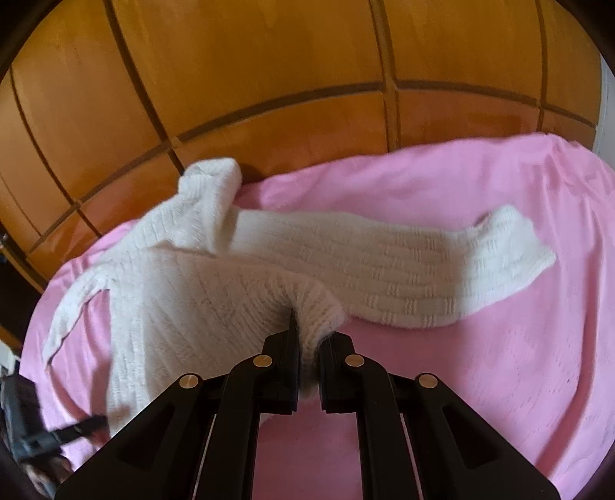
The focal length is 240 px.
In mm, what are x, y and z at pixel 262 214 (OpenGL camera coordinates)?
(-57, 55, -298)

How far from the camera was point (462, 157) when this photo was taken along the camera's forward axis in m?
0.300

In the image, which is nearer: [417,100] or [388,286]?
[388,286]

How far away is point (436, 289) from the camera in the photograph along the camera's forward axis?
216mm

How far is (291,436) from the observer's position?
0.172m

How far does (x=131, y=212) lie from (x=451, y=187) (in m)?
0.661

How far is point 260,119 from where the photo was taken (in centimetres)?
33.2

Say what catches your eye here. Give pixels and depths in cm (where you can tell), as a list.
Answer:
- pink bed sheet [500,346]: 17.2 cm
- small white knitted sweater [215,292]

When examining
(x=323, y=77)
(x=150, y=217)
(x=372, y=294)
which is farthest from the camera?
(x=150, y=217)

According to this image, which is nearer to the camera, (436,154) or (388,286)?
(388,286)

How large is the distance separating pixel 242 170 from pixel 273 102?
0.476ft

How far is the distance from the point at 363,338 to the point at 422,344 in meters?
0.059

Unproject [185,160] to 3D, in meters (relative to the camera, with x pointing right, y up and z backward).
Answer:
(-0.228, 0.180, -0.376)

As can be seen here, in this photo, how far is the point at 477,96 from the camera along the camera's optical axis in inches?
10.61

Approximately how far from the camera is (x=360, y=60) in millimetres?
251

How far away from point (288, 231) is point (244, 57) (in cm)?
26.2

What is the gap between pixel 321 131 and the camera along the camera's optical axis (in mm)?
357

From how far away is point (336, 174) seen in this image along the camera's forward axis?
35.5 centimetres
